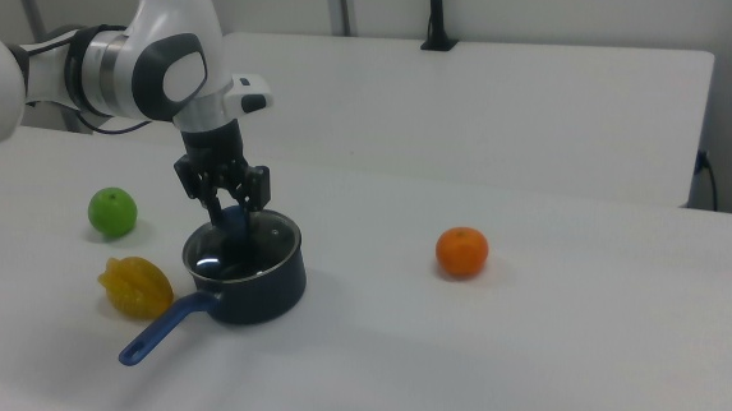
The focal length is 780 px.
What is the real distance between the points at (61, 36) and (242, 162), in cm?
27.2
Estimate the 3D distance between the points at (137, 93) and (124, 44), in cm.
5.8
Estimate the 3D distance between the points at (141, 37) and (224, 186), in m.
0.265
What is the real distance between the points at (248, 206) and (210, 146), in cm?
10.9
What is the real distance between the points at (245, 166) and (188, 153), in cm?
7.6
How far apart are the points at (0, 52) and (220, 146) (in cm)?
35.3
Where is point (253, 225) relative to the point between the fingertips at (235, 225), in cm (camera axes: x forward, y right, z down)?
-2.8, 2.8, -0.1
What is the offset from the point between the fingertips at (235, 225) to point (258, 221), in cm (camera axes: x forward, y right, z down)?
-2.3, 3.4, -0.6
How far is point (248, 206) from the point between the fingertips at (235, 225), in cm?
6.3
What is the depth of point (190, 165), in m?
1.059
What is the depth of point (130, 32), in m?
0.849
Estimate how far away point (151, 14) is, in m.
0.856
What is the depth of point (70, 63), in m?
0.862
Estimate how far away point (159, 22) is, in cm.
85.3
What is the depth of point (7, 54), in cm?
67.3
